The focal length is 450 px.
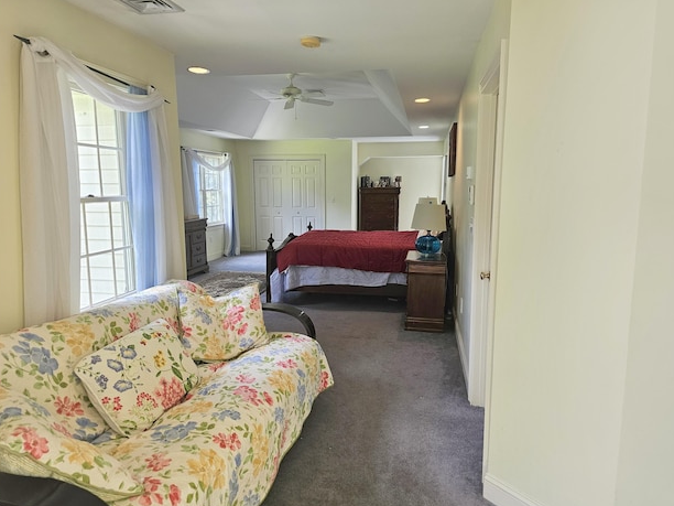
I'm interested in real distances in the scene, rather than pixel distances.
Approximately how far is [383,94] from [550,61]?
415 cm

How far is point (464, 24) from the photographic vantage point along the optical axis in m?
2.50

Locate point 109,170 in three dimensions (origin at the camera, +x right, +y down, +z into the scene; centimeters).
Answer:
(-138, -50, 269)

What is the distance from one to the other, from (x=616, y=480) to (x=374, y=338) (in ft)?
8.42

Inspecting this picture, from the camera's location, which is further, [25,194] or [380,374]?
[380,374]

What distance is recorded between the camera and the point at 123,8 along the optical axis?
2.26 metres

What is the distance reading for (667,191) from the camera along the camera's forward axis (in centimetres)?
130

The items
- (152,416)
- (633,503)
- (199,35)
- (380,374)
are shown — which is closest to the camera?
(633,503)

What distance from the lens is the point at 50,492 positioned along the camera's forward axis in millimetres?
1127

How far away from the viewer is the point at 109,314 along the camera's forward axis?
2134 mm

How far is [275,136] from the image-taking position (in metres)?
8.11

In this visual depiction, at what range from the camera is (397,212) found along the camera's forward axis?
9793 millimetres

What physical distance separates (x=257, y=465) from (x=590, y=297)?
1.37 metres

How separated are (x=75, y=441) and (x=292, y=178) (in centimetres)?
783

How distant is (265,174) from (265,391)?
7.34 m

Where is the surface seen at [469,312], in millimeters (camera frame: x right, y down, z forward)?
(897, 402, 3009)

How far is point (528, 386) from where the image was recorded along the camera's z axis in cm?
177

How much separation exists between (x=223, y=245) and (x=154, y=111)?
577 cm

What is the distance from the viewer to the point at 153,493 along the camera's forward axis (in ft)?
4.41

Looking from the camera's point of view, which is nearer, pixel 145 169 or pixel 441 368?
pixel 145 169

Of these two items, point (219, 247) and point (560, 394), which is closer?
point (560, 394)

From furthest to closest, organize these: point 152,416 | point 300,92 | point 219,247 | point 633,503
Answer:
1. point 219,247
2. point 300,92
3. point 152,416
4. point 633,503

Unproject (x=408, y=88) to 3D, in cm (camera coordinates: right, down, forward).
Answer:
(67, -154, 417)
